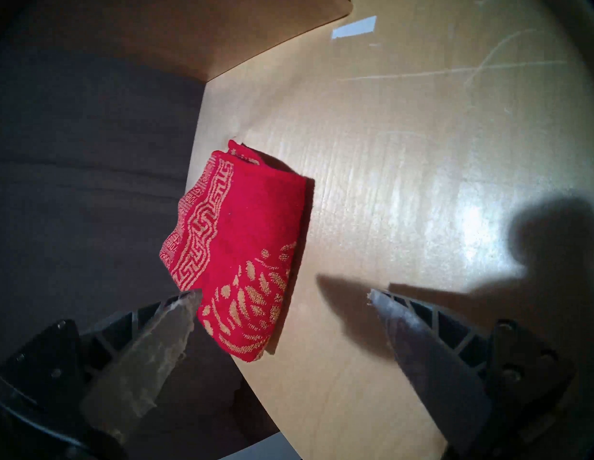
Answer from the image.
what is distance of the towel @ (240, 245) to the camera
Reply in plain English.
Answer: It's about 199 mm away.
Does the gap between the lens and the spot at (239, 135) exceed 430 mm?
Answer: no
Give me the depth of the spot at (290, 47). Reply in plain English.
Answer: Approximately 219 mm.
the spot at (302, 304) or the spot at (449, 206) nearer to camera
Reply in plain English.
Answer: Closer: the spot at (449, 206)
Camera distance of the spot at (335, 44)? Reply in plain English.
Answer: Close to 175 mm.
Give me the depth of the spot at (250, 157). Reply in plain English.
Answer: Somewhere near 223 mm.
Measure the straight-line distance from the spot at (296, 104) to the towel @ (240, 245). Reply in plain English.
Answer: Just about 139 mm.
